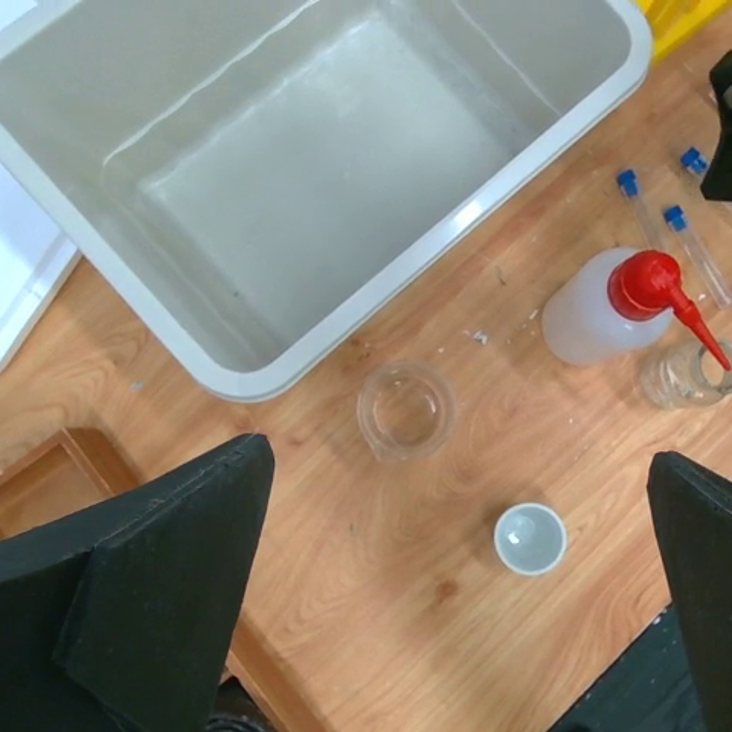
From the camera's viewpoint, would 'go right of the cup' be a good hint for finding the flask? yes
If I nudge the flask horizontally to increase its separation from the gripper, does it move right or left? right
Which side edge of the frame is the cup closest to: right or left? right
